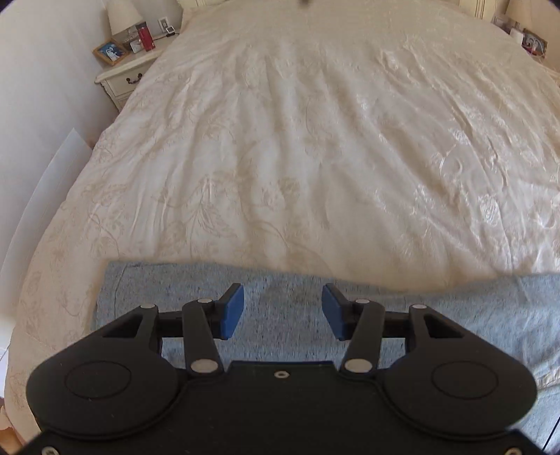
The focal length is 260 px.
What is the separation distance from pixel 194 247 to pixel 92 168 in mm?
396

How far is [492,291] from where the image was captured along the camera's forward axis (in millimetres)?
245

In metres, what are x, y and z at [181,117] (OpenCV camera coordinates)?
(-0.228, -0.250, 0.510)

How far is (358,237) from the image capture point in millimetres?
321

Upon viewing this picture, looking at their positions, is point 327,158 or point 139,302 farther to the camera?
point 327,158

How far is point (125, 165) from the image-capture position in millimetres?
454

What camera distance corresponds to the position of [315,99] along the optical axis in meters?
0.483

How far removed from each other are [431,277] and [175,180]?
41.0 centimetres

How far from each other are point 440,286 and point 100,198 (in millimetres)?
577

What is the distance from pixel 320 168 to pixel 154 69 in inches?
30.41

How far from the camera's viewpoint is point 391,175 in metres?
0.366

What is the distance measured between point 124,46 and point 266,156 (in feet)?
4.983

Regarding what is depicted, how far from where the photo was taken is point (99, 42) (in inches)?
38.23

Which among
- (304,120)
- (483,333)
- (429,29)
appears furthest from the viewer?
(429,29)

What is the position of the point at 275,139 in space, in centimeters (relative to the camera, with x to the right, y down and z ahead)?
(-1.4, -15.3, 42.8)

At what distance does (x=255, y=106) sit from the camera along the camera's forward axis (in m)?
0.489

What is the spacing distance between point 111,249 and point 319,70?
1.933ft

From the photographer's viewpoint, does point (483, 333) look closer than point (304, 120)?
Yes

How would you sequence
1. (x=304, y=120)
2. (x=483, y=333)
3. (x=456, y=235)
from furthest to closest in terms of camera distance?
(x=304, y=120)
(x=456, y=235)
(x=483, y=333)

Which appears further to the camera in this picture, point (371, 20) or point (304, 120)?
point (371, 20)

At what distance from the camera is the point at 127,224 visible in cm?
37.4

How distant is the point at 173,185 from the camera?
0.404m

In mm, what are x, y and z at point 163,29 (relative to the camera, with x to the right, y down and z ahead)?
(-755, -1253, 1134)
